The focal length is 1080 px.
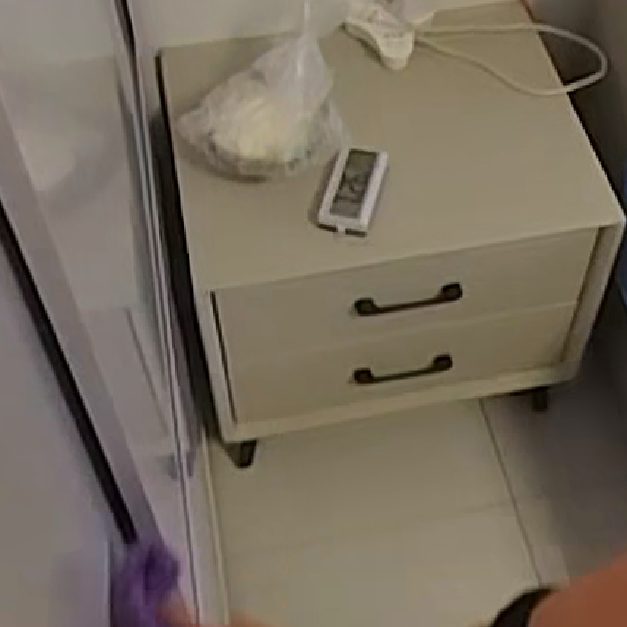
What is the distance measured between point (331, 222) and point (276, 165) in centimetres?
8.5

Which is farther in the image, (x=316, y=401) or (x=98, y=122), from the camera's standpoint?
(x=316, y=401)

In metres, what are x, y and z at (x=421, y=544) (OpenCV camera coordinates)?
(0.146, 0.309, 1.478)

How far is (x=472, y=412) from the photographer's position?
4.754 ft

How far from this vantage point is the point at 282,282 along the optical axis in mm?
1164

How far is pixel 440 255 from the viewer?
1165mm

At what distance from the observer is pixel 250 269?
1149 mm

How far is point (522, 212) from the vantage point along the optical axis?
1.168m

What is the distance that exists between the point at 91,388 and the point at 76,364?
22 mm

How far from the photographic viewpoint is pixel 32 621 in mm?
599

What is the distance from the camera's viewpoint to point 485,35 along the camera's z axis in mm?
1324

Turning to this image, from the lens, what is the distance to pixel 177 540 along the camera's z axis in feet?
4.733

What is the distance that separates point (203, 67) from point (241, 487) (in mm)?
556

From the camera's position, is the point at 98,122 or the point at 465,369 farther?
the point at 465,369

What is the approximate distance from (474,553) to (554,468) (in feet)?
0.514

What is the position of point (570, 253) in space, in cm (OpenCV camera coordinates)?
(29.5, -6.9, 123.3)

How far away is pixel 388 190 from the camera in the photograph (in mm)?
1174

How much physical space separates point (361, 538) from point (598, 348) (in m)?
0.407

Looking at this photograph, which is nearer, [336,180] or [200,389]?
[336,180]

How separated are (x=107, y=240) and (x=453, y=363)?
0.467 metres

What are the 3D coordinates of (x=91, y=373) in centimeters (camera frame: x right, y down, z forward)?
(-10.9, 2.9, 53.6)
